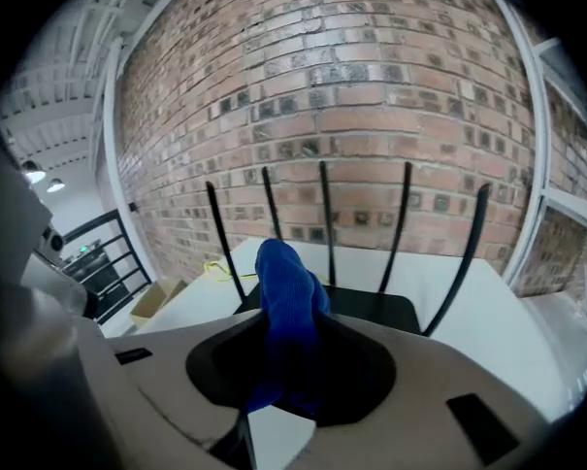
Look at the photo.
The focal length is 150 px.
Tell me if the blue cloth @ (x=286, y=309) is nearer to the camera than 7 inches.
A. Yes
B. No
A.
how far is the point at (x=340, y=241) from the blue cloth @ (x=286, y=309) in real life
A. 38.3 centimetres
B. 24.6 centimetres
A.
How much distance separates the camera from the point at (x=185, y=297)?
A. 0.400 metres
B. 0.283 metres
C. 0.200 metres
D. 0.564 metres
B.
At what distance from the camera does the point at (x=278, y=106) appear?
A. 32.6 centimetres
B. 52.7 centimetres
A.
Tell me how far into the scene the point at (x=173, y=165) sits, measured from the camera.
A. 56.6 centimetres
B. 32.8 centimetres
A.
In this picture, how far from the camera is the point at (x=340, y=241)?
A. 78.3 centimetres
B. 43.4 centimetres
B.
